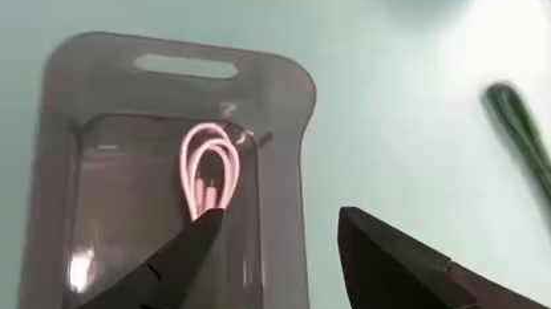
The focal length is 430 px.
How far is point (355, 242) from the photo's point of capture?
0.093m

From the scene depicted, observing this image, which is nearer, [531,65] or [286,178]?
[286,178]

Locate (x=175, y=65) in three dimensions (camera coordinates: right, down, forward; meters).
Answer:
(-0.056, -0.050, 0.241)

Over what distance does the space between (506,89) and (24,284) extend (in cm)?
40.0

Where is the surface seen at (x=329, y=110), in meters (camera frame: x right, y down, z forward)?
(0.040, -0.033, 0.328)

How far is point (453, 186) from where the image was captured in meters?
0.351

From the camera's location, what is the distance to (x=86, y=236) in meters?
0.246

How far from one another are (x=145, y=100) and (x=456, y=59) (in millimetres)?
275

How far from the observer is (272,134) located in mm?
303

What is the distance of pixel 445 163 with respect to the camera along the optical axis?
1.161 ft

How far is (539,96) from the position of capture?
0.414m

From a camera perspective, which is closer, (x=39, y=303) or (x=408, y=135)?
(x=39, y=303)

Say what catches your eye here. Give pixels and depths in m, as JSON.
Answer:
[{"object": "tray", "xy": [94, 108], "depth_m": 0.256}]

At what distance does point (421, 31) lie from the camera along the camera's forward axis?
0.382 meters

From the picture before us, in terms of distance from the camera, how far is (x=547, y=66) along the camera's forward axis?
42.8 cm

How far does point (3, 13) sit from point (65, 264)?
16.1 cm

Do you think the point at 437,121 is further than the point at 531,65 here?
No

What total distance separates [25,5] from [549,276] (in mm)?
438
